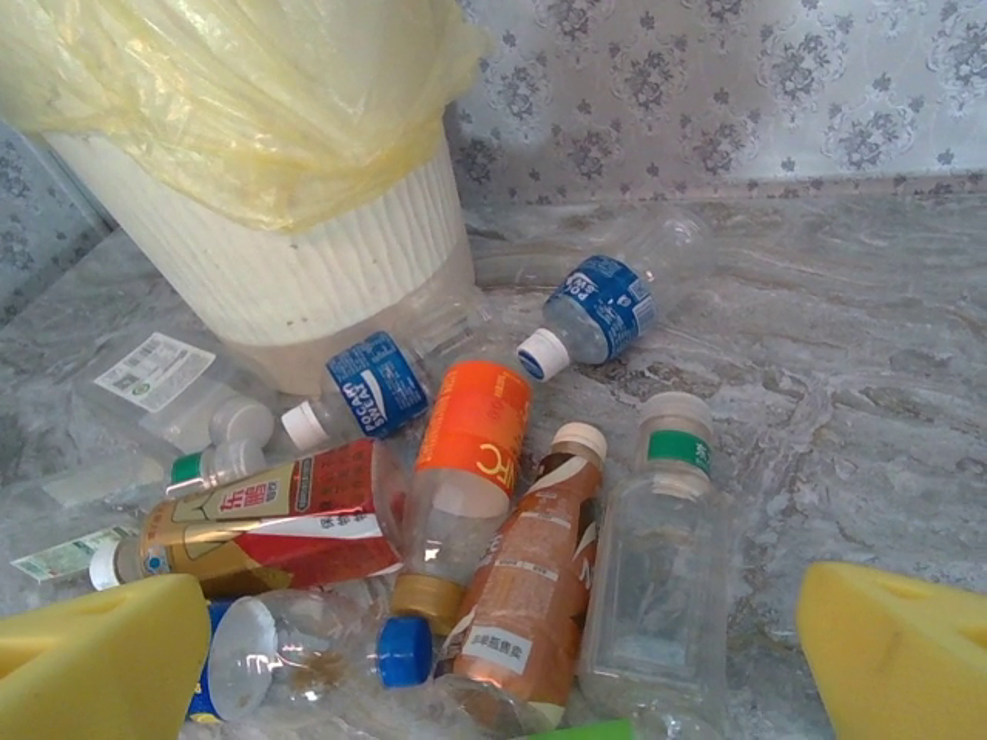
Once the image is turned upside down by a half-turn rotation, is the white label at pixel 156,372 on the left or right of the orange-labelled bottle at pixel 471,454?
right
Suppose an object were set at the exact midpoint of the white label at pixel 156,372 and the orange-labelled bottle at pixel 471,454. Would it show up left of the white label at pixel 156,372 in the image?
no
